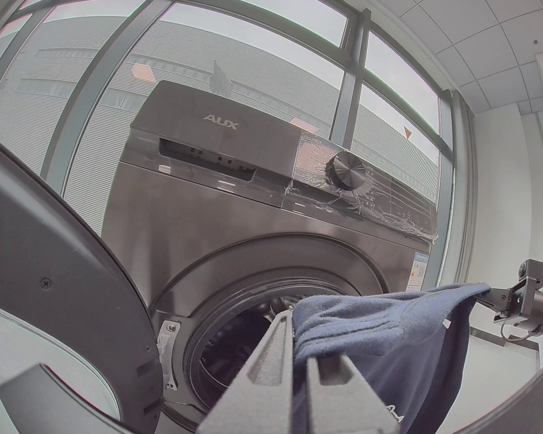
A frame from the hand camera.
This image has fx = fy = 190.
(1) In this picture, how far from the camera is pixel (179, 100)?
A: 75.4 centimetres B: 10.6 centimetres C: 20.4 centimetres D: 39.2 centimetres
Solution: C
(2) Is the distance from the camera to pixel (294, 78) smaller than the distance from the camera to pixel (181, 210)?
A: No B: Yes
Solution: A
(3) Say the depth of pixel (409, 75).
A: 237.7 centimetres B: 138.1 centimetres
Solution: B
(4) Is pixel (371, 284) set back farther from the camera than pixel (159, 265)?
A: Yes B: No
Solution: A
